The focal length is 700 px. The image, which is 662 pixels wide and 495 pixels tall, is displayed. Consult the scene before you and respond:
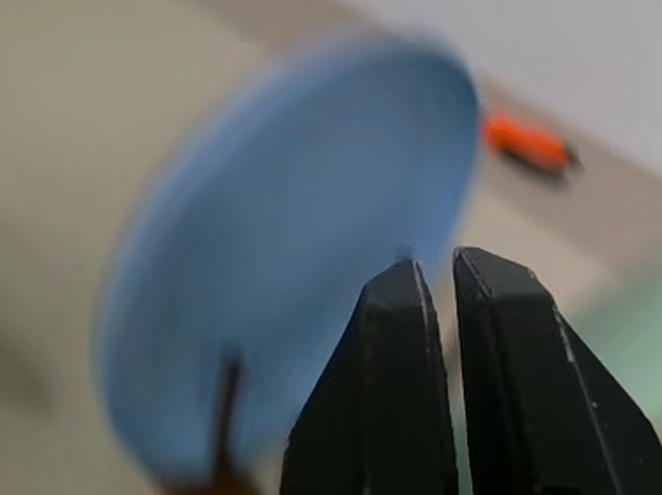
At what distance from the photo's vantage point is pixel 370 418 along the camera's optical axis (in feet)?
0.207

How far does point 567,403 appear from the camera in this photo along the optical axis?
6.3 cm

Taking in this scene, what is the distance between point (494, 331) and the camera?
0.232 feet

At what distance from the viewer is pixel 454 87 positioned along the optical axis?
276mm

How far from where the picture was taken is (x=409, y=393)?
0.213 feet

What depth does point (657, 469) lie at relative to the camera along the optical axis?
60 millimetres

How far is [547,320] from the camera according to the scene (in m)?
0.072

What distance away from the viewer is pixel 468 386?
7.6 cm

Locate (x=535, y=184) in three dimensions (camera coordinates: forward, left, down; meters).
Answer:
(0.603, -0.179, -0.055)

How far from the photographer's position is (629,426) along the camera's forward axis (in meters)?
0.063

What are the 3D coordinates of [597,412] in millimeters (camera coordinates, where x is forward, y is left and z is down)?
(63, -25, 15)
